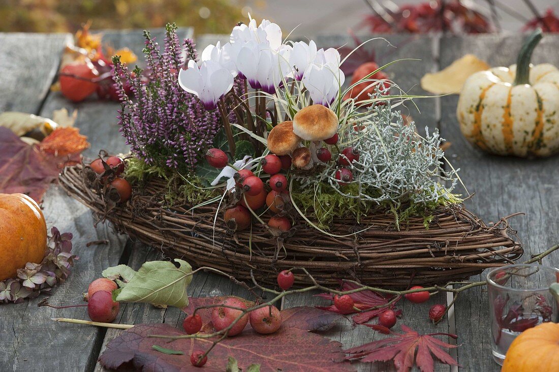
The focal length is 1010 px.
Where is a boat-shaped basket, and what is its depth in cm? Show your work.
Pixel: (308, 245)
Edge pixels: (63, 184), (516, 258)
Apparent size = √((516 - 63)² + (258 - 184)²) = 459 px
Real size ≈ 35.2 cm
Distance = focal length × real size / apparent size = 1010 × 35.2 / 459 = 77.5 cm
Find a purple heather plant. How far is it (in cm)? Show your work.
Pixel: (163, 107)
Edge pixels: (144, 31), (180, 171)
Apparent size = √((180 - 144)² + (171 - 31)²) = 145 px
Real size ≈ 11.8 cm
Distance = focal length × real size / apparent size = 1010 × 11.8 / 145 = 82.2 cm
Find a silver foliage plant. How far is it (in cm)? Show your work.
Pixel: (392, 161)
Edge pixels: (340, 147), (457, 175)
Apparent size = √((457 - 340)² + (175 - 147)²) = 120 px
Real size ≈ 9.3 cm
Distance = focal length × real size / apparent size = 1010 × 9.3 / 120 = 78.3 cm
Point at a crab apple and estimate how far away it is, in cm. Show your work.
Pixel: (229, 316)
Edge pixels: (216, 329), (244, 303)
Apparent size = √((244 - 216)² + (329 - 303)²) = 38 px
Real size ≈ 2.7 cm
Distance = focal length × real size / apparent size = 1010 × 2.7 / 38 = 71.8 cm
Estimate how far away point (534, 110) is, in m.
1.003
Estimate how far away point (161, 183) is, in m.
0.842
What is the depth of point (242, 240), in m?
0.783
